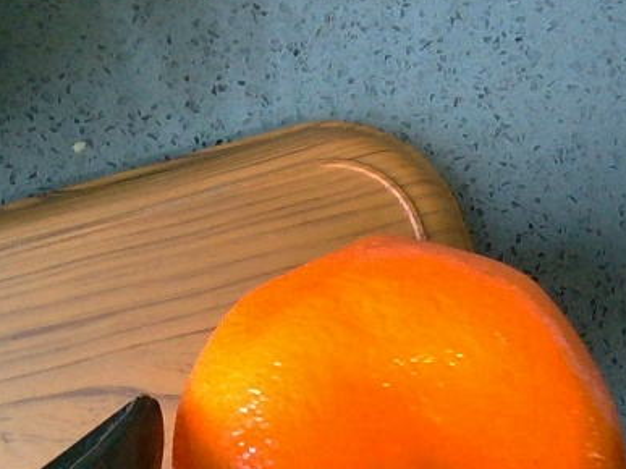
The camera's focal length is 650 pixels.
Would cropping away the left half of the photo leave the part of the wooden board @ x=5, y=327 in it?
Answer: no
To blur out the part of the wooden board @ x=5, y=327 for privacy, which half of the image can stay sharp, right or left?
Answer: right
